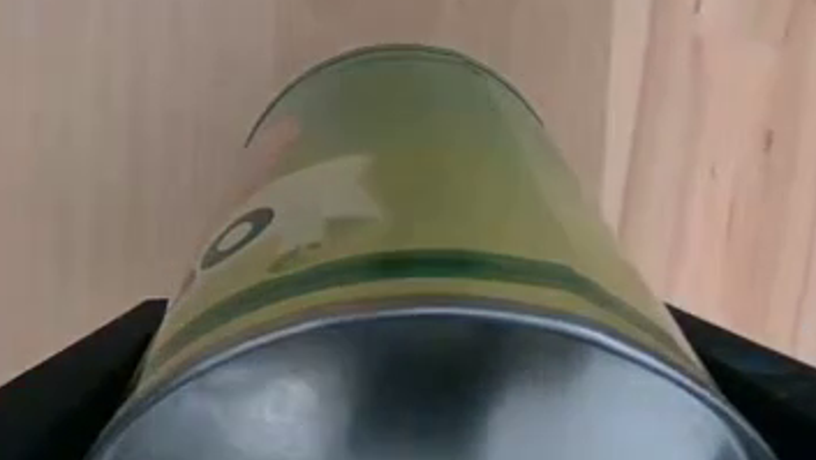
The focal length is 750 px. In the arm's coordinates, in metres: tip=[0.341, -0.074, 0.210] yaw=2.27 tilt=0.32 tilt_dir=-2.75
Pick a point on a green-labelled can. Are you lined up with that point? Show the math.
Green-labelled can: at (414, 334)
Where the gripper would land: (406, 327)
Offset right in the picture: about -0.007 m
Offset up in the picture: about 0.010 m
Picture right, in the arm's axes = (cos(yaw), sin(yaw)) = (cos(2.27), sin(2.27)) = (-0.644, 0.765)
Picture up, in the arm's axes = (-sin(yaw), cos(yaw)) = (-0.765, -0.644)
Move = offset right * picture right + offset up * picture up = -0.007 * (-0.644, 0.765) + 0.010 * (-0.765, -0.644) = (-0.003, -0.012) m
Goal = tip + move = (0.341, -0.074) + (-0.003, -0.012) = (0.338, -0.086) m
Length of the move = sqrt((-0.003)^2 + (-0.012)^2) = 0.012 m
Lined up (within 0.02 m)? 0.012 < 0.02, so yes
